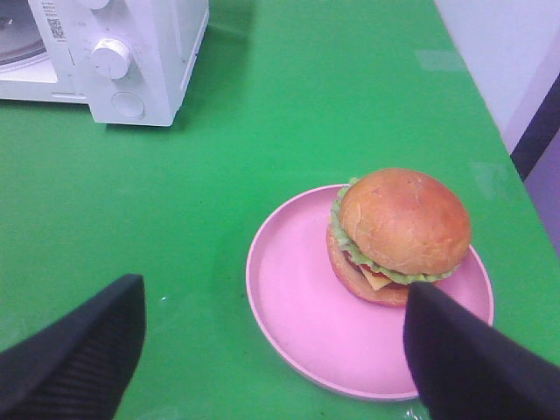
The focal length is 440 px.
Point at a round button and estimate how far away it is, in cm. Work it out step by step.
Position in the image: (111, 59)
Endpoints: (104, 75), (118, 40)
Size in the image = √((118 - 104)² + (75 - 40)²) = 38 px
True size ≈ 3.8 cm
Distance from the camera = focal length × true size / size in the image = 440 × 3.8 / 38 = 44.0 cm
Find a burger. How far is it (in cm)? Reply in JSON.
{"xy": [399, 229], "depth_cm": 32.8}
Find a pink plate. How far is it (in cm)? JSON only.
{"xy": [339, 339], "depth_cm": 35.9}
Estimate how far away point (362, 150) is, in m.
0.517
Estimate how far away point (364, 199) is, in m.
0.348
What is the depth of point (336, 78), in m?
0.610
